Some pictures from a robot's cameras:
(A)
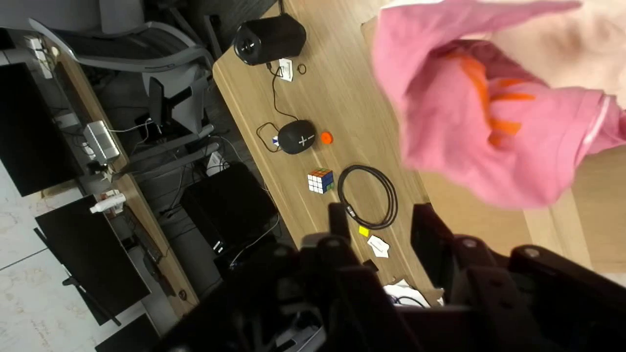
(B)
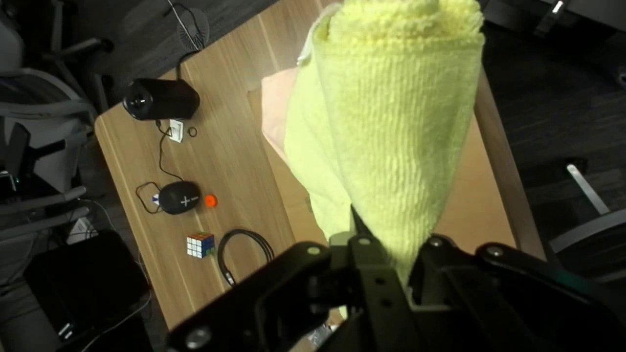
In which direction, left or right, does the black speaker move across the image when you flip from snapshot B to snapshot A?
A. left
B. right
B.
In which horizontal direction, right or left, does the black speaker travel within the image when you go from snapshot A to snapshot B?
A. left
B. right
A.
